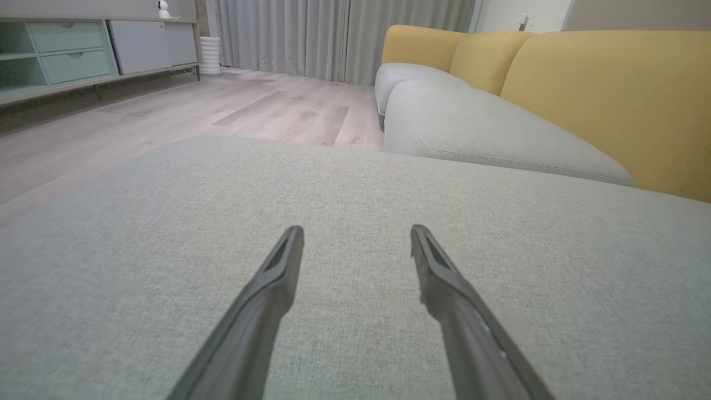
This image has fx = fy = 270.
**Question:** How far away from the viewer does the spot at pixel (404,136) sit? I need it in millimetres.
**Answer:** 810 mm

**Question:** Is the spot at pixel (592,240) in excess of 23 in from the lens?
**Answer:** no

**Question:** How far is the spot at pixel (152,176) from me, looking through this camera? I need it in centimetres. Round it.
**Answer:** 30 cm

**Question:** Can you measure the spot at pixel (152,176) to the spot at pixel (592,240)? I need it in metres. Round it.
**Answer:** 0.47 m

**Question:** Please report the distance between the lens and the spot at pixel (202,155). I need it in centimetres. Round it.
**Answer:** 36 cm

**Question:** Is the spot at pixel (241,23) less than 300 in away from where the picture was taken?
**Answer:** yes

